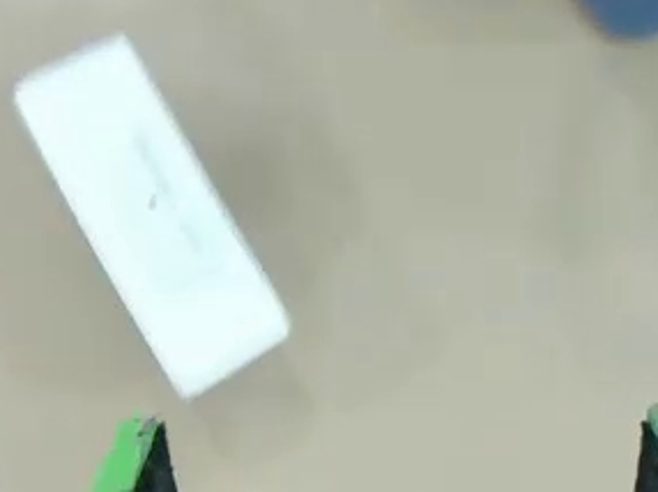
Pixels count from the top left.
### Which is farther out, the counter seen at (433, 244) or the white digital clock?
the counter

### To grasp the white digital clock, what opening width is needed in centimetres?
That'd be about 4.8 centimetres.

